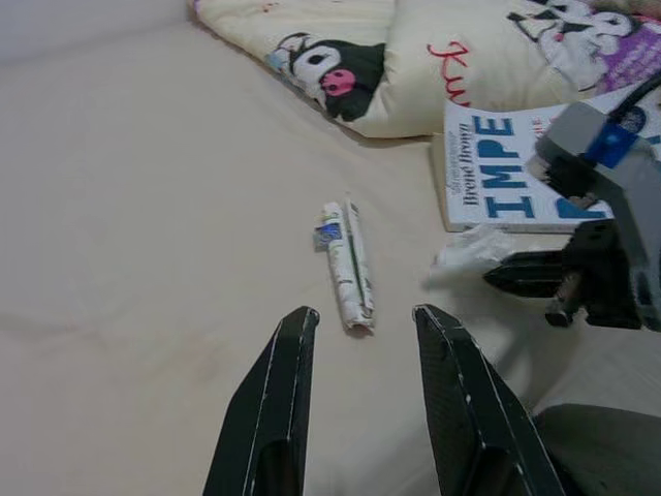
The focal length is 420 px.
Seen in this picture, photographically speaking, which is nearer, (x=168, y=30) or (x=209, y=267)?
(x=209, y=267)

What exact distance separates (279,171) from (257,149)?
0.184 feet

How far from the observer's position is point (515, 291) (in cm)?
33.1

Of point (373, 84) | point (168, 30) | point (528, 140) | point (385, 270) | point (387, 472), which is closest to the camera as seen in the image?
point (387, 472)

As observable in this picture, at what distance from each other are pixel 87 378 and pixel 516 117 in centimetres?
46.9

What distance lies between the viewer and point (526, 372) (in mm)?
313

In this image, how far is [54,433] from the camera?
0.934 feet

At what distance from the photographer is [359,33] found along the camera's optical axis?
0.62 metres

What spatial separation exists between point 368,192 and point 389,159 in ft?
0.21

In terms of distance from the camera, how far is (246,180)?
466mm

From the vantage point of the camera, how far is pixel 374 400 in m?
0.29

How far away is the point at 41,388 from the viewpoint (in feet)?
1.01

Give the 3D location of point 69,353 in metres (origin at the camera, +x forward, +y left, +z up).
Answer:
(0.324, 0.198, -0.079)

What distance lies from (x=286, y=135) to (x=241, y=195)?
0.12 m

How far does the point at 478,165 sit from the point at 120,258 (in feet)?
1.16

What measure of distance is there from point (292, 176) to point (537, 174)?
0.28 m

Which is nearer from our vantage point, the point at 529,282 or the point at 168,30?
the point at 529,282

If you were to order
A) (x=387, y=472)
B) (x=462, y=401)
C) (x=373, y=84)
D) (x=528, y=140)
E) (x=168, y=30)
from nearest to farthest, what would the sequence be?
(x=462, y=401) → (x=387, y=472) → (x=528, y=140) → (x=373, y=84) → (x=168, y=30)

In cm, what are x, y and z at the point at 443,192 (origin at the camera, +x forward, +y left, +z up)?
(43.0, -11.2, 5.7)

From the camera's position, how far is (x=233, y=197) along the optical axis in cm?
44.6

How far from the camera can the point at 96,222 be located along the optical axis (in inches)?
16.86

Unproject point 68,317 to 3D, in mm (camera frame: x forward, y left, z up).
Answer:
(347, 213, -55)

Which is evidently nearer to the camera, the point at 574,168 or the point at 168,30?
the point at 574,168
